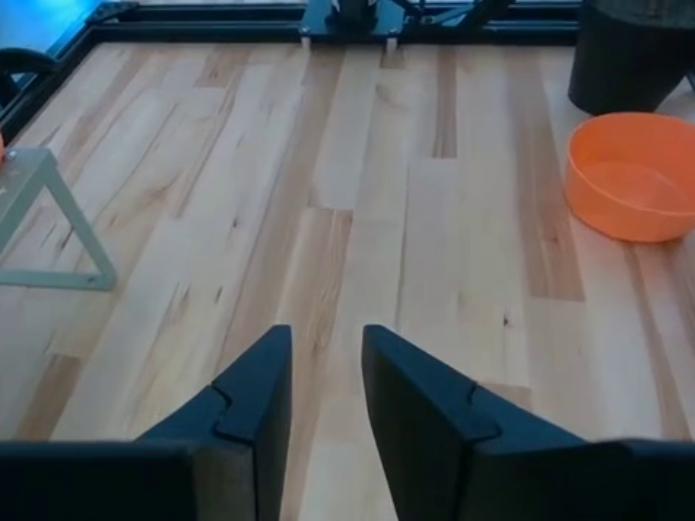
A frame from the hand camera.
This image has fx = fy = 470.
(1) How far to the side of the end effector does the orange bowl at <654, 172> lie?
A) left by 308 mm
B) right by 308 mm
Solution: B
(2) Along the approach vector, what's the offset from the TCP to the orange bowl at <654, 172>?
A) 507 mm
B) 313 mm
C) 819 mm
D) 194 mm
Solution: B
